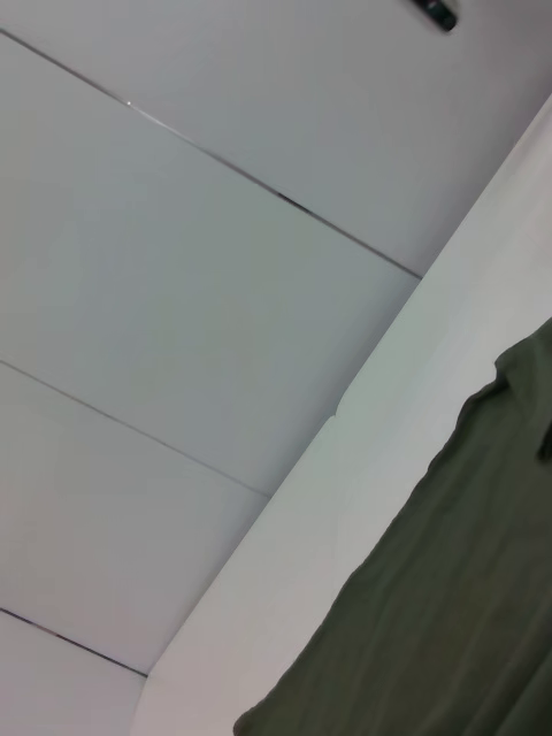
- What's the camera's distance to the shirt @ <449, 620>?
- 15.9 inches
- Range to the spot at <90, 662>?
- 43.6 inches
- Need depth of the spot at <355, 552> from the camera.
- 23.6 inches
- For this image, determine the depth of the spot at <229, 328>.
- 36.3 inches
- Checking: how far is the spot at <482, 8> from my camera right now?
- 30.2 inches
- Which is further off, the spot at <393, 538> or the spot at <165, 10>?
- the spot at <165, 10>
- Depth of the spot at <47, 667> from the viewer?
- 41.9 inches
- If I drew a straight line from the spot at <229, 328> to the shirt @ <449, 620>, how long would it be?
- 22.8 inches
